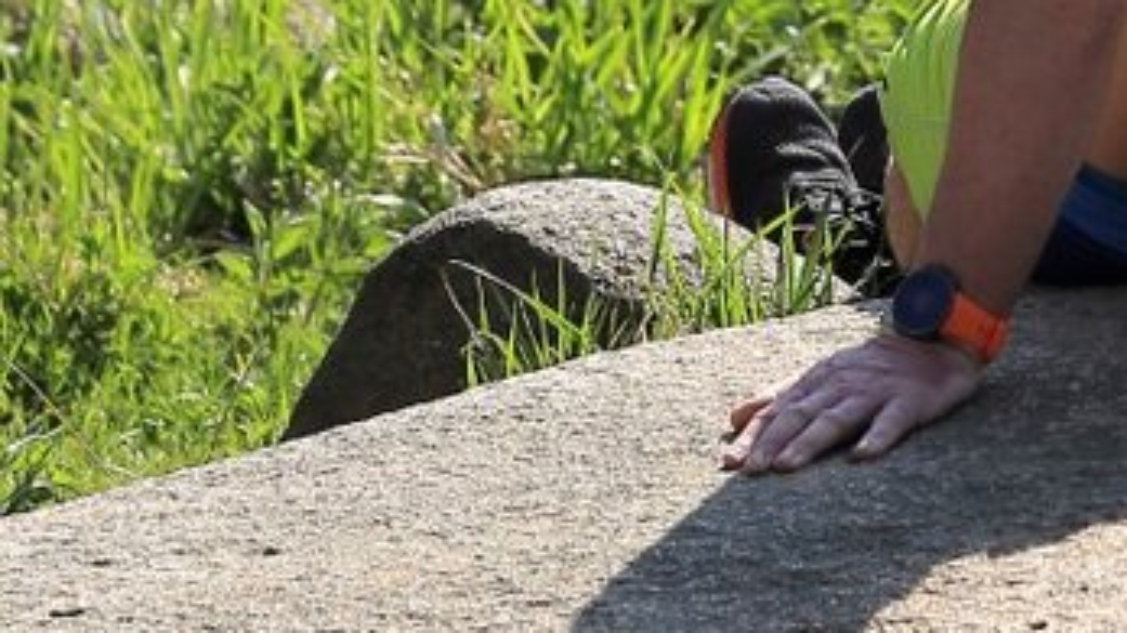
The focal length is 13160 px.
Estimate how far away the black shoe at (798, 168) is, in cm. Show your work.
Edge pixels: (871, 86), (871, 285)
Physical size across the line of sight ~ 17.5 cm
Apparent size = 285 - 86 = 199 px
Distance = focal length * physical size / apparent size = 13160 * 17.5 / 199 = 1157.3 cm
